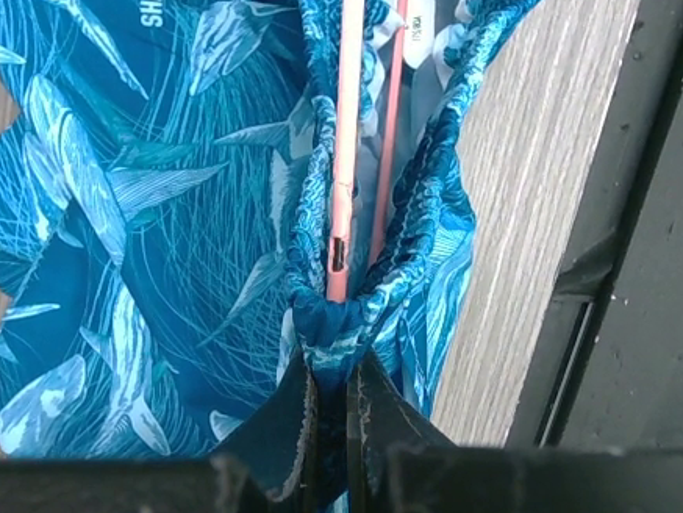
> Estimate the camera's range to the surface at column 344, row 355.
0.121 m
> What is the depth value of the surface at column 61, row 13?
0.250 m
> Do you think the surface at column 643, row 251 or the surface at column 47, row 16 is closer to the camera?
The surface at column 47, row 16
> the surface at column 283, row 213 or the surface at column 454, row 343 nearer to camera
The surface at column 283, row 213
